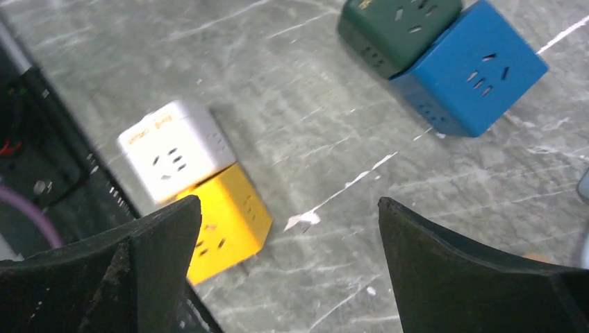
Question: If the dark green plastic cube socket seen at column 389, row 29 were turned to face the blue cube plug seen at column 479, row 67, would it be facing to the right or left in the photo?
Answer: Right

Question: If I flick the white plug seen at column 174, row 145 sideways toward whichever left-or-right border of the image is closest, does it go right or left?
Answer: Left

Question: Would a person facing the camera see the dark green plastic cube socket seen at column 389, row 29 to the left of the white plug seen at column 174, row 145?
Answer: Yes

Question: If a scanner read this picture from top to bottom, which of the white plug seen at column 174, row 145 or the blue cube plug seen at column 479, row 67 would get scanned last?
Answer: The white plug

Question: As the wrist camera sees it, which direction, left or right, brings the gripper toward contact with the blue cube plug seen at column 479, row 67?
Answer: Right

